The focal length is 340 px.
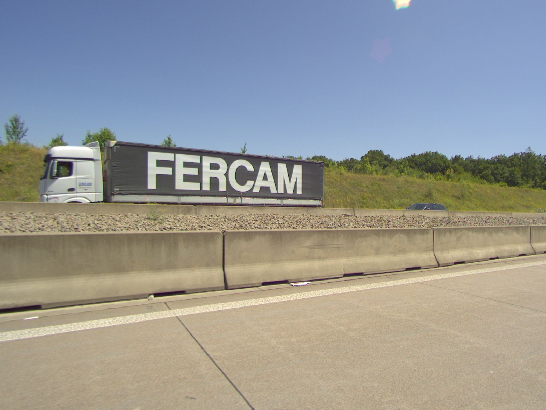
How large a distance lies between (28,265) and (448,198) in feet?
176

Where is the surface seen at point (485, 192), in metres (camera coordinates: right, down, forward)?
(40.74, -2.38, 62.96)

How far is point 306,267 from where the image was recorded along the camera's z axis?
700 cm

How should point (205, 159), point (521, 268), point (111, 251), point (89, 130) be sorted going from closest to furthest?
point (111, 251) < point (521, 268) < point (205, 159) < point (89, 130)

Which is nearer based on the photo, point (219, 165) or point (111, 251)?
point (111, 251)

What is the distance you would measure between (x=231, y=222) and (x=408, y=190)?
46.9m

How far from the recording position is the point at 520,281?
696cm

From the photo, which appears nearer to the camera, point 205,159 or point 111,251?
point 111,251

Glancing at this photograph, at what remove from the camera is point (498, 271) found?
8.05 meters

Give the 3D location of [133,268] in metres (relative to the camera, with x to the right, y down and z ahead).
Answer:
(-2.26, 0.98, 5.53)

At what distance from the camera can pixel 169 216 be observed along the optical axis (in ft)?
26.9

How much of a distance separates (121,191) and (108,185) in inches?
26.2

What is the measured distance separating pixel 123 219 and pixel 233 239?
280 cm

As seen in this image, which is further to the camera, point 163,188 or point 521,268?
point 163,188

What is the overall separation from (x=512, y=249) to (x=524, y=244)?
110 cm

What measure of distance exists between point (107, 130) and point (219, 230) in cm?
3264

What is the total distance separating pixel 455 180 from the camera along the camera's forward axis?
61.6m

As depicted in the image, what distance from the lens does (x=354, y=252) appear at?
775 centimetres

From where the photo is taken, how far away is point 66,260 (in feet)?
16.7

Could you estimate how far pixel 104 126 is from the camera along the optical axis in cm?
3415

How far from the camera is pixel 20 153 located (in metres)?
28.5

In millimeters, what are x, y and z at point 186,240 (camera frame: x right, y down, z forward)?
(-1505, 590, 5907)

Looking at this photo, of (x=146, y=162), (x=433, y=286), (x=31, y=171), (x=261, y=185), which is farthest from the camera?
(x=31, y=171)
